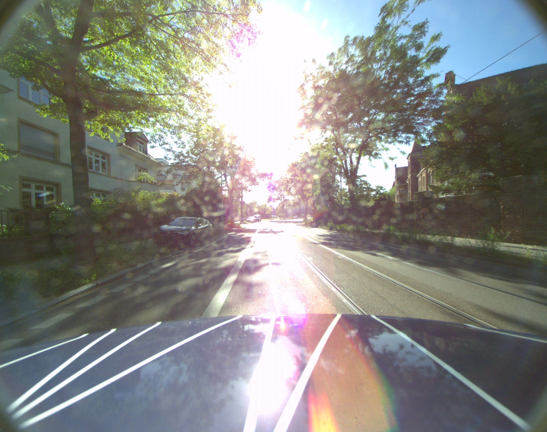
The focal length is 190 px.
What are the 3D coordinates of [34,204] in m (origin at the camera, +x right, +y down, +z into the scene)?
(-14.00, -0.77, 11.20)

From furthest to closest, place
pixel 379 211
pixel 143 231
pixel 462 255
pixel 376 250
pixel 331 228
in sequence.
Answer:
pixel 331 228 → pixel 379 211 → pixel 143 231 → pixel 376 250 → pixel 462 255

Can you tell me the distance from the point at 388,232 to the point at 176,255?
11254mm

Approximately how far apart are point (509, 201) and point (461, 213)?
223cm

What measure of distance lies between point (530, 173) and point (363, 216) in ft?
36.3

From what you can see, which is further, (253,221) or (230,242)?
(253,221)

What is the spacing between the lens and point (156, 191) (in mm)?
21056

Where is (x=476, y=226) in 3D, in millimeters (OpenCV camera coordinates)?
(9964, 431, 9465)

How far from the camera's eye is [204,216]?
28.0 m

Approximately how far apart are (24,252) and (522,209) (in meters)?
18.6

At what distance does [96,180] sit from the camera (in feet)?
49.4

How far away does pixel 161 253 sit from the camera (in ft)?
25.3

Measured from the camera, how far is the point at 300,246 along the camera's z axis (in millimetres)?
10337

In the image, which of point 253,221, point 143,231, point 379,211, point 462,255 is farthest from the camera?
point 253,221

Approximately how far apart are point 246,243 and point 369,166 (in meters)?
14.2

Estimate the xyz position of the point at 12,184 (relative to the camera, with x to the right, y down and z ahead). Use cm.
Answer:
(-1380, -177, 1012)

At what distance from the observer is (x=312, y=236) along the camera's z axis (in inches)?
585

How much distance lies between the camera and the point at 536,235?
7331 mm

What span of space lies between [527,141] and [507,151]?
159cm

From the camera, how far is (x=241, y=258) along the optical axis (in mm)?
7719

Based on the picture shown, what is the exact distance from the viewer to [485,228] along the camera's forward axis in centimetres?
910

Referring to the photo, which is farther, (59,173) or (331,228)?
(331,228)

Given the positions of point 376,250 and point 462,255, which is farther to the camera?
point 376,250
